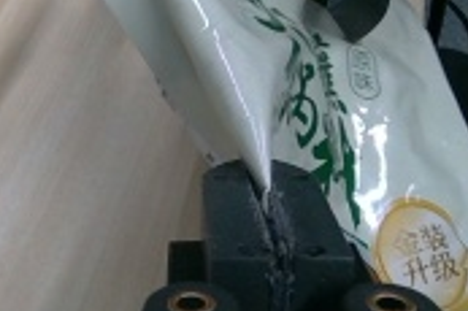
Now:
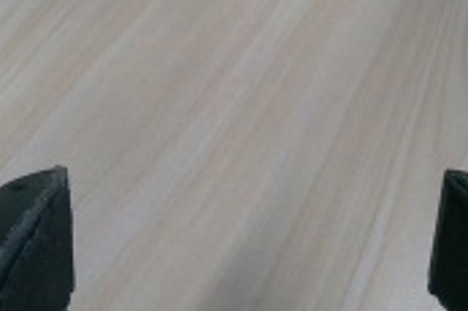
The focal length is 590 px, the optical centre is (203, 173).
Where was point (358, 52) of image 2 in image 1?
[125, 152]
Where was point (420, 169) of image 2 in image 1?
hidden
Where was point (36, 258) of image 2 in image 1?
on the gripper
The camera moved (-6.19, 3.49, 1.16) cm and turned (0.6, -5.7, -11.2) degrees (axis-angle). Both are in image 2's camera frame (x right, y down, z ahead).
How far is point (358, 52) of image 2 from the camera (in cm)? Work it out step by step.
Match in image 1: (125, 152)
Lens distortion: small
Without the rotation = (125, 152) rotated by (-0.6, 5.7, 11.2) degrees = (189, 149)
Disparity in x = 189 - 358 = -169 px
Pixels from centre = 189 - 203 = -14 px
Depth = (focal length * move right - pixels from centre * move ahead) / disparity = (590 * (-6.19) - (-14) * 1.16) / (-169) = (-3652.1 - (-16.24)) / (-169) = -3635.86 / (-169) = 21.5 cm
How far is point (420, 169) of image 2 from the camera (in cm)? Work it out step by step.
Match in image 1: hidden, so can't triangulate
Depth by eye: about 19.1 cm
